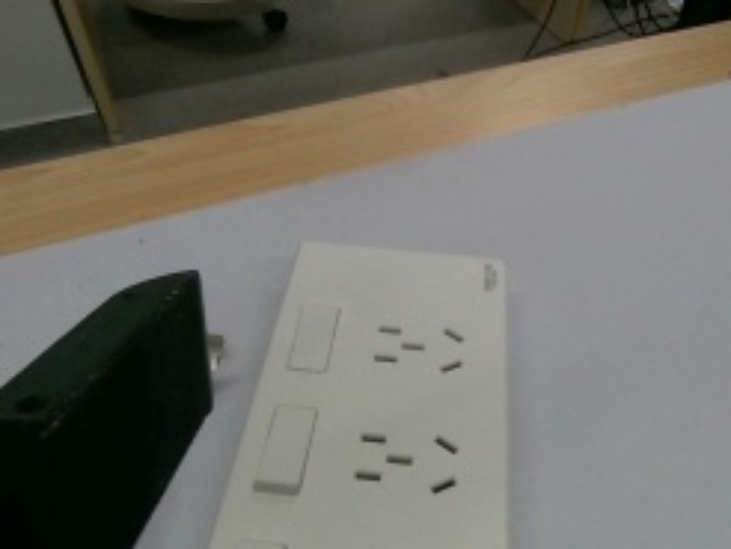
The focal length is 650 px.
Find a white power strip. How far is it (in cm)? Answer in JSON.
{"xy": [361, 532], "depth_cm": 18.5}
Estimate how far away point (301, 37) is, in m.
1.642
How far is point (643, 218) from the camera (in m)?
0.321
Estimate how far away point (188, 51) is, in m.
1.577
